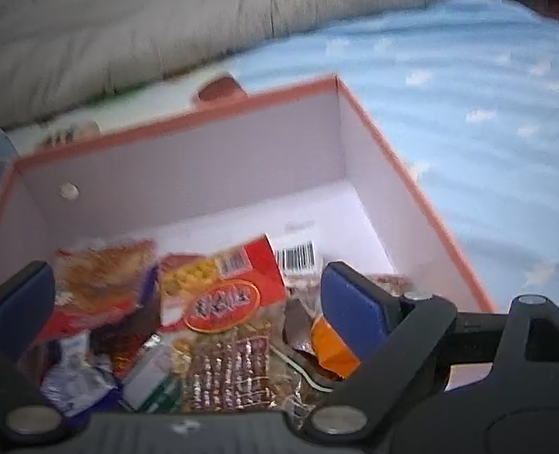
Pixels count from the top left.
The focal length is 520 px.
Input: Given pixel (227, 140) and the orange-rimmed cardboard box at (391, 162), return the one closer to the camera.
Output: The orange-rimmed cardboard box at (391, 162).
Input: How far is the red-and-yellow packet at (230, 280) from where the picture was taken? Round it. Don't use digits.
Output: Thirteen inches.
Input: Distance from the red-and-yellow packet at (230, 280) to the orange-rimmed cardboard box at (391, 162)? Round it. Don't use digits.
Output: Five inches.
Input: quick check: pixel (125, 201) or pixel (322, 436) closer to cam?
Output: Pixel (322, 436).
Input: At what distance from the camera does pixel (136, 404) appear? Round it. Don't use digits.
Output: Twelve inches.
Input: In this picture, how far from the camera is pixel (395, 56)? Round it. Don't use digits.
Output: Twenty-six inches.
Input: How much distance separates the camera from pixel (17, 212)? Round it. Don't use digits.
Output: Sixteen inches.
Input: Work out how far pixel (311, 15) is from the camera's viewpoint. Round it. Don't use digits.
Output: Twenty-nine inches.
